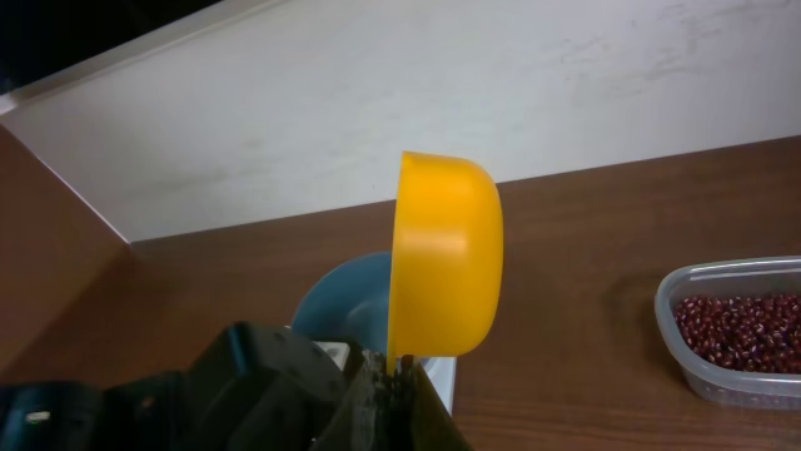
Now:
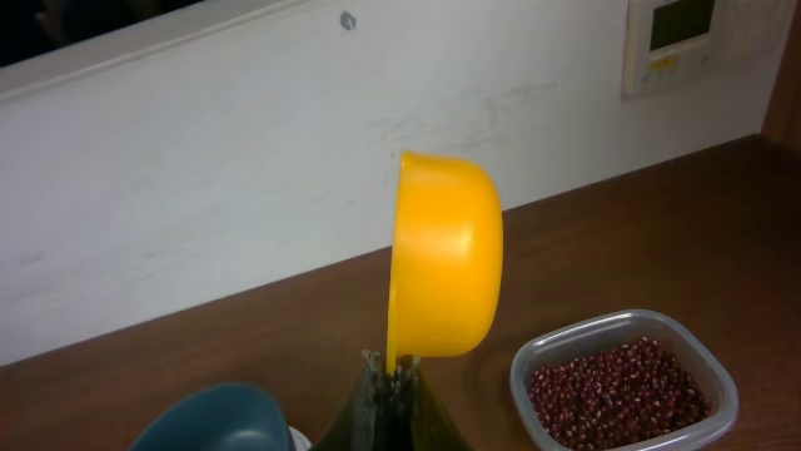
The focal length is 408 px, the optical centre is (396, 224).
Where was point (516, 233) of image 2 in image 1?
[691, 177]
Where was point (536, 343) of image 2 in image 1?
[690, 271]
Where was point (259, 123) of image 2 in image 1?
[444, 37]
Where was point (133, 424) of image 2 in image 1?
[311, 278]
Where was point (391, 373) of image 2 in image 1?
on the gripper
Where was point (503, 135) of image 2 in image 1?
[701, 65]
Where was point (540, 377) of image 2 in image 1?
[689, 305]
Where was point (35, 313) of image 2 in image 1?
[250, 187]
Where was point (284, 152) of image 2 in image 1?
[462, 67]
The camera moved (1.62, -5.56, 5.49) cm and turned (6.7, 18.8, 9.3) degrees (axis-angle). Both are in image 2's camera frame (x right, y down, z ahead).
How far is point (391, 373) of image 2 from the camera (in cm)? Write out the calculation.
Same point in image 1: it moves with the camera, so can't triangulate
Depth: about 8.3 cm
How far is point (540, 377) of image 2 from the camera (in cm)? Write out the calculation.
Same point in image 1: (689, 305)
Lens distortion: small
Without the rotation = (689, 305) rotated by (-6.7, -18.8, -9.3) degrees = (535, 307)
Parallax in y = 307 - 377 = -70 px
Pixels from centre = 307 - 224 = 83 px
Depth = (focal length * move down - pixels from centre * move ahead) / parallax = (408 * (-5.56) - 83 * 5.49) / (-70) = (-2268.48 - 455.67) / (-70) = -2724.15 / (-70) = 38.9 cm
